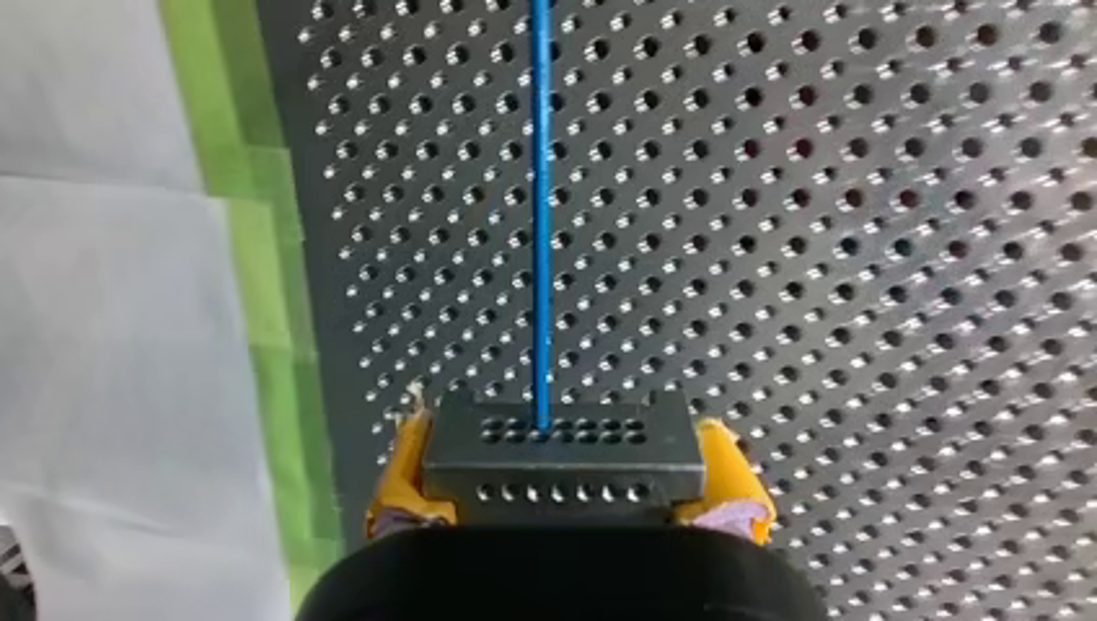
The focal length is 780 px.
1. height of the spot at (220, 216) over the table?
0.0 cm.
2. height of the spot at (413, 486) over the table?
24.0 cm.
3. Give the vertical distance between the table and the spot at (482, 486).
23.9 cm.
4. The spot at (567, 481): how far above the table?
23.7 cm.
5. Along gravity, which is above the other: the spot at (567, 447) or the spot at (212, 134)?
The spot at (567, 447).
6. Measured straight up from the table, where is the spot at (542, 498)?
23.8 cm.
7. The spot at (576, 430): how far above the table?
22.9 cm.
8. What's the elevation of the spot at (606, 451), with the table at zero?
23.3 cm.
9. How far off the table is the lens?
32.7 cm.
